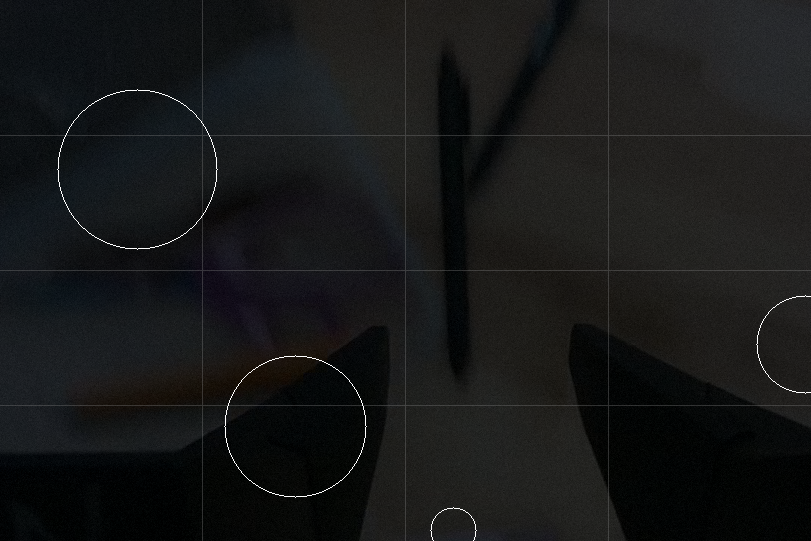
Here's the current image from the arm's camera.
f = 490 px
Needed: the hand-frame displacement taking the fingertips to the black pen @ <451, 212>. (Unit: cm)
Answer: 0.9 cm to the left, 0.5 cm up, 11.4 cm forward
